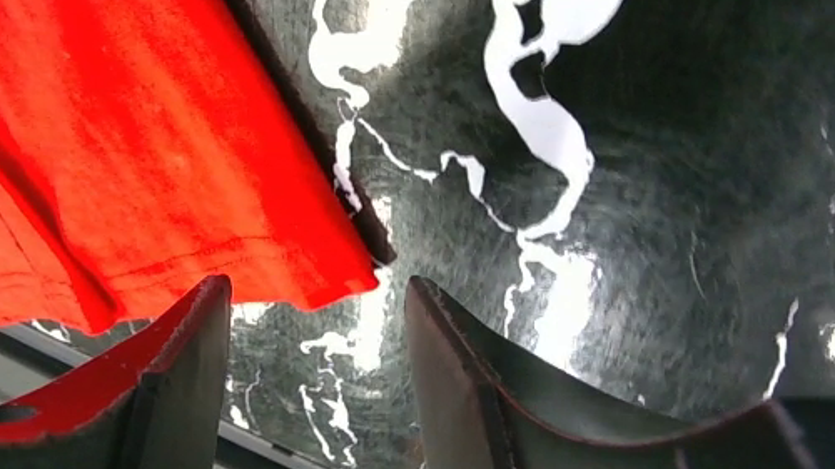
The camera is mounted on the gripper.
How far are the fingers' ends from the red cloth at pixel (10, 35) (cm)? Tell me briefly.
Close to 10.9 centimeters.
